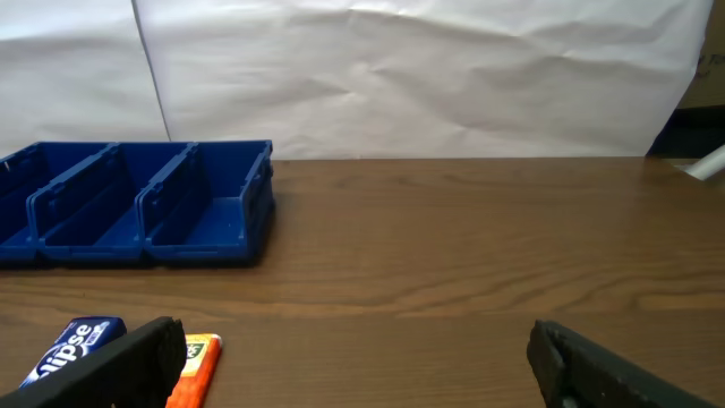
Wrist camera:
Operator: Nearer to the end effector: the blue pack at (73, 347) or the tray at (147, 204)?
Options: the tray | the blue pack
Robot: the blue pack
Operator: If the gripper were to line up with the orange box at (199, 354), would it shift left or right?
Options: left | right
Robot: left
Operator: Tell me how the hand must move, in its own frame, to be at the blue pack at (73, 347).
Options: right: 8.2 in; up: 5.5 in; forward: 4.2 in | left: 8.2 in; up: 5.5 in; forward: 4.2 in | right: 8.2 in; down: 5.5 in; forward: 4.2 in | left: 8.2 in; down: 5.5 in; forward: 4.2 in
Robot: left: 8.2 in; down: 5.5 in; forward: 4.2 in
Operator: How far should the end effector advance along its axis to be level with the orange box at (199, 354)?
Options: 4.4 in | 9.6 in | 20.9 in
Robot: 4.4 in
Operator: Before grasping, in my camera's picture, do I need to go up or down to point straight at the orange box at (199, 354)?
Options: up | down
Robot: down
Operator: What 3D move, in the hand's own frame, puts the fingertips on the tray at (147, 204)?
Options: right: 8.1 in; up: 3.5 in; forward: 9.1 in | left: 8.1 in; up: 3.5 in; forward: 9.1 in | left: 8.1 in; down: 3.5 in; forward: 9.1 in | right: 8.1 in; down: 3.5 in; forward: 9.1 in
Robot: left: 8.1 in; down: 3.5 in; forward: 9.1 in
